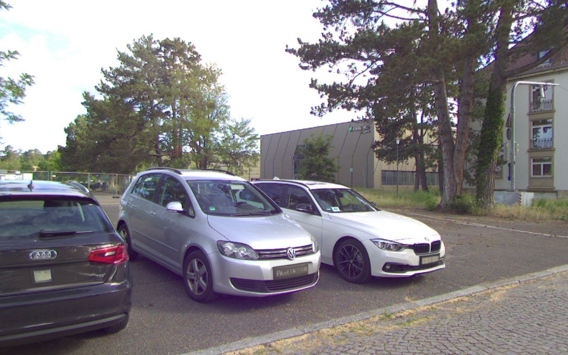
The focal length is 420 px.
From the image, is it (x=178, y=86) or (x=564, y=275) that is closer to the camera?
(x=564, y=275)

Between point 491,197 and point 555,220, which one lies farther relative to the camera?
point 491,197

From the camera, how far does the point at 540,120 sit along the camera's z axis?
4321 centimetres

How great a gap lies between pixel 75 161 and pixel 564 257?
79.1 meters

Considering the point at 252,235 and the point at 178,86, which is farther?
the point at 178,86

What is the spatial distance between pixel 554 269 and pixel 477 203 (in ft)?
39.4

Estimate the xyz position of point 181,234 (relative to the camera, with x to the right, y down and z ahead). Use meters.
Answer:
(-1.37, 0.73, 5.45)

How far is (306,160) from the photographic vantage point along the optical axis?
48.6m

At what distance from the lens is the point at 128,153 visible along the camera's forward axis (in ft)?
151

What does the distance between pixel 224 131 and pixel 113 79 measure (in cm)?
1523

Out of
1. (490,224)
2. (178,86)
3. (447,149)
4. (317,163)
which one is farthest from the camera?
(317,163)

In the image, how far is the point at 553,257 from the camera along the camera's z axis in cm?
909

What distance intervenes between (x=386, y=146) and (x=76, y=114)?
53487 mm

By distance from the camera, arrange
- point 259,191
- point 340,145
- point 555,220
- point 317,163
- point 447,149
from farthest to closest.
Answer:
point 340,145, point 317,163, point 447,149, point 555,220, point 259,191

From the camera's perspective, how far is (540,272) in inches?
313

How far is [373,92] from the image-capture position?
55.6 feet

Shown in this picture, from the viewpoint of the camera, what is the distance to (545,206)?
19.0m

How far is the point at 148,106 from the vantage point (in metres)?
45.1

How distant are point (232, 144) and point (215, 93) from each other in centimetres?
528

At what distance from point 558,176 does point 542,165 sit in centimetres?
533

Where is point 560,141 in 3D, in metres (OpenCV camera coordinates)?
(25.52, -3.21, 41.80)

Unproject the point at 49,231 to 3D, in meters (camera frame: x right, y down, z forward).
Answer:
(-1.90, 0.42, 3.23)

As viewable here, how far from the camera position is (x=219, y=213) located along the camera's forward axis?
5.39m
